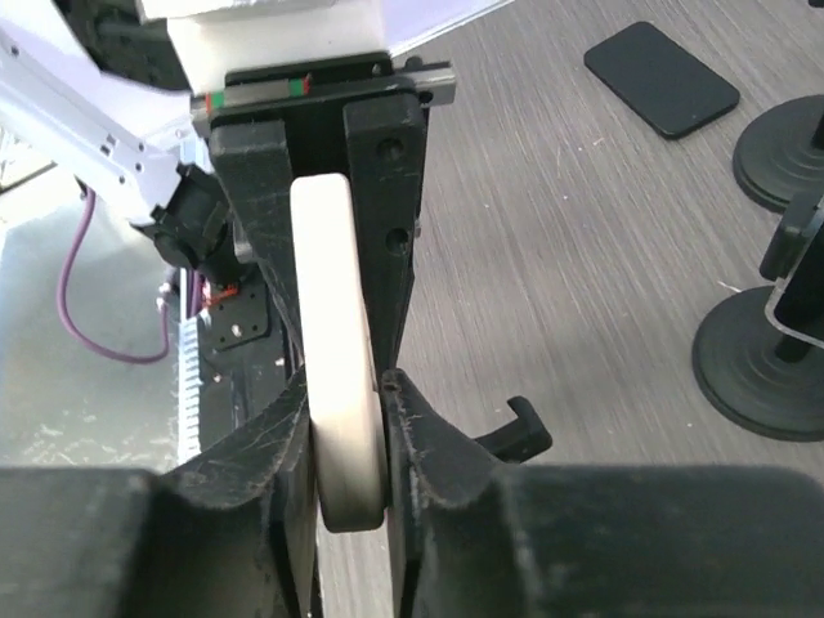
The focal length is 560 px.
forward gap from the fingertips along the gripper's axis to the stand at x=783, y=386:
11.5 cm
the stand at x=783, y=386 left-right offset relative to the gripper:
right 28.5 cm
